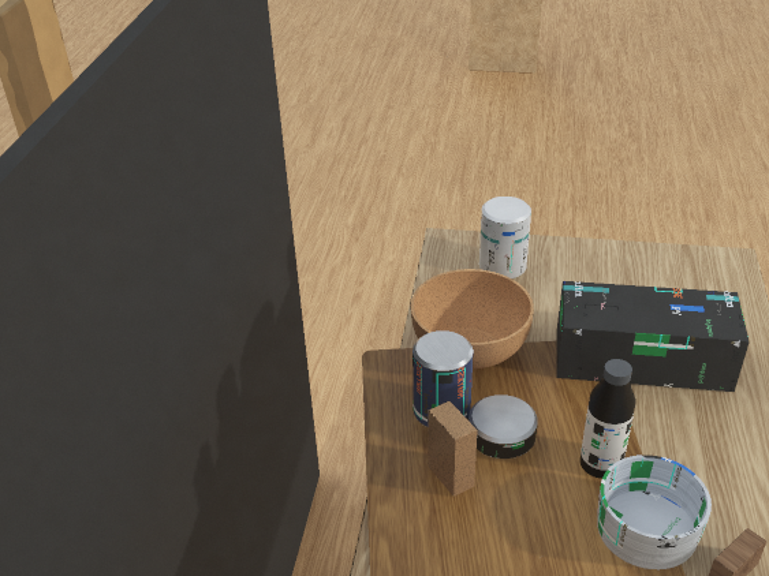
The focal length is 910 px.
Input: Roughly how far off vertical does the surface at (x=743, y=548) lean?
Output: Around 90°.
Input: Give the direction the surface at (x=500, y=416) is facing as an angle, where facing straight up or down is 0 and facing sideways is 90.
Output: Around 0°.
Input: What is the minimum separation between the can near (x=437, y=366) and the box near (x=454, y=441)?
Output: Around 1.7 inches.
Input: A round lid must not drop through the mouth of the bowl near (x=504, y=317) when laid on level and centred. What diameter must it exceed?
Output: Around 6.2 inches.
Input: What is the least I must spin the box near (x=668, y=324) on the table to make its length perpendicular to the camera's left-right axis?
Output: Around 80°.
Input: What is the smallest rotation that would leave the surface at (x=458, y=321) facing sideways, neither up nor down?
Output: Around 52°.
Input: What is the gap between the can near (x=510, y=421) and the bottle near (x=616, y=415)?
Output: Around 2.3 inches.
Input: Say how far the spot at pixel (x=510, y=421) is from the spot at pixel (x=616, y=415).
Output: Around 5.7 inches.
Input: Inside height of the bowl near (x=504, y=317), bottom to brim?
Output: Around 2.9 inches.
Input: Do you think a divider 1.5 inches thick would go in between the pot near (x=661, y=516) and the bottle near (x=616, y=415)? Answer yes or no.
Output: No.
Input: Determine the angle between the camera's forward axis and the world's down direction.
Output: Around 53°.
